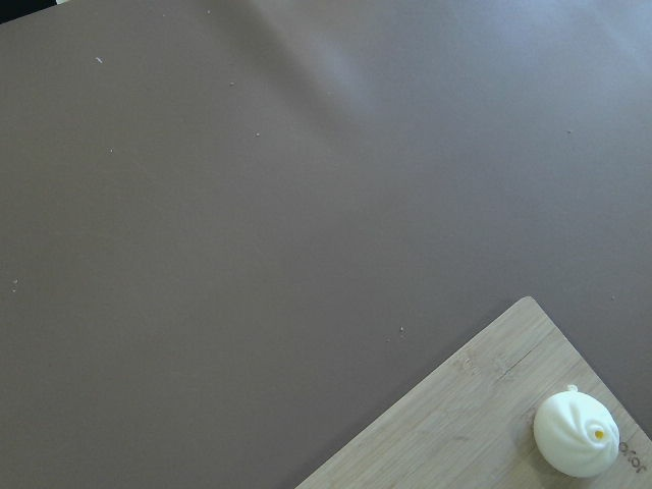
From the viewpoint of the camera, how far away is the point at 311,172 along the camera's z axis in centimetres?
41.9

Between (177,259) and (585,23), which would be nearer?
(177,259)

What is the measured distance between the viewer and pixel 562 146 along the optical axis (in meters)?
0.472

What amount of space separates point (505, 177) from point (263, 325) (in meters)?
0.265

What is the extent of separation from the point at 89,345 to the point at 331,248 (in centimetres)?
19.9

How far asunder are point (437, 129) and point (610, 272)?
20.6cm

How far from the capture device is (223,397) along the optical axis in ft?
1.141

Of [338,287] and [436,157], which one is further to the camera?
[436,157]

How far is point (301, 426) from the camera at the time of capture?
0.349m

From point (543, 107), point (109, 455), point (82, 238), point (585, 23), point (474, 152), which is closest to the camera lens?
point (109, 455)

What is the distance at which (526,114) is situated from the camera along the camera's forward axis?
0.478 metres

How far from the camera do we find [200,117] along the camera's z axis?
1.380 ft

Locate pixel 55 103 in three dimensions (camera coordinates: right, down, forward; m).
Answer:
(-0.232, -0.123, 0.404)

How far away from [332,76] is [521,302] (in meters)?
0.269

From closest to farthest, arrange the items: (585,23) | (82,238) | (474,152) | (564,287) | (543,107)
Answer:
(82,238), (564,287), (474,152), (543,107), (585,23)

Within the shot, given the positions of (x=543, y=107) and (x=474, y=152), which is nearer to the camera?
(x=474, y=152)

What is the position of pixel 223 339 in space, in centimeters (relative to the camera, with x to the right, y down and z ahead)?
(-7.8, 7.1, 36.1)

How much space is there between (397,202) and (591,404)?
0.710 feet

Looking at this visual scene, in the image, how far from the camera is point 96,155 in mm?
394

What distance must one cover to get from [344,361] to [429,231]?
13.7cm

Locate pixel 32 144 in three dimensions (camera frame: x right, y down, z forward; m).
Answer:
(-0.243, -0.085, 0.389)

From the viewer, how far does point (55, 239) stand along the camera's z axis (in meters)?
0.367

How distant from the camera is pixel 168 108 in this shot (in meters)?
0.419
